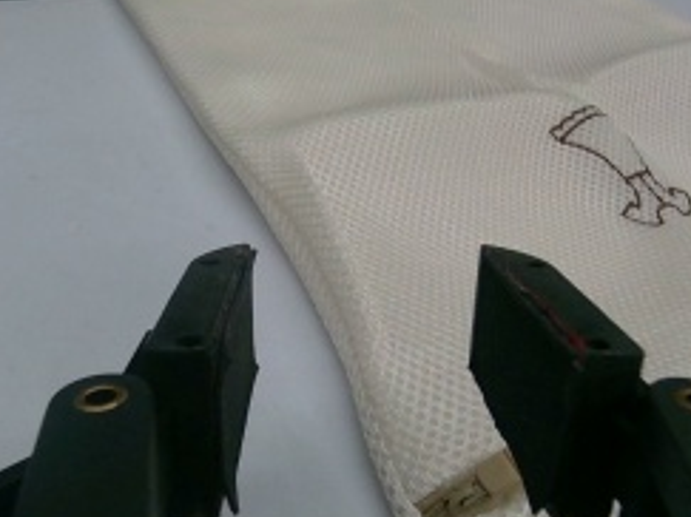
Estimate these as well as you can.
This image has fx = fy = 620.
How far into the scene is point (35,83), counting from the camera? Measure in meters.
0.307 m from the camera.
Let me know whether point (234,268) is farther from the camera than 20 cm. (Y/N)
N.
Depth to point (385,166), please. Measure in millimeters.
Approximately 272 mm.
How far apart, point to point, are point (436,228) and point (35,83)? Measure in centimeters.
About 21.8 cm apart.
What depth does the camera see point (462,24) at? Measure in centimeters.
41.9 cm or so.
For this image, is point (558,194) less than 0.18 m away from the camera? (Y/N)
N.
